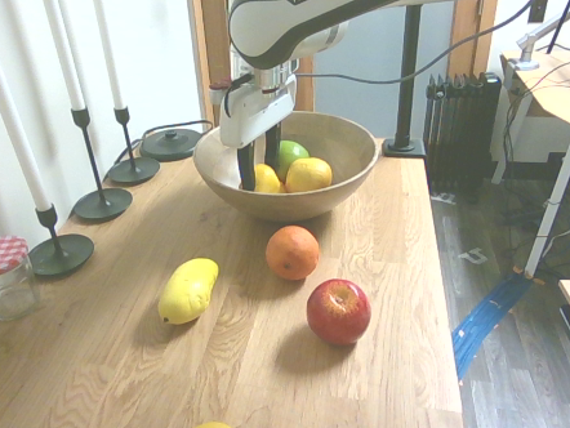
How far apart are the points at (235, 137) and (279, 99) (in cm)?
13.3
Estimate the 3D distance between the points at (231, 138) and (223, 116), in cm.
3.3
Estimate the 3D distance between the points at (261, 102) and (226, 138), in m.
0.084
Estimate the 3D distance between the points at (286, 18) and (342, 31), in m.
0.130
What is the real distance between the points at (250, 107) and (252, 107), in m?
0.004
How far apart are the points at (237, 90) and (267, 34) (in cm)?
14.4
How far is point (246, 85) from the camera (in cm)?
74.2
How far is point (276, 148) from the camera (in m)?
0.866
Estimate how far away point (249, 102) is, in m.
0.727
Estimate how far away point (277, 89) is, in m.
0.773
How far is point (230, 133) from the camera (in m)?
0.726
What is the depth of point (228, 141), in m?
0.731
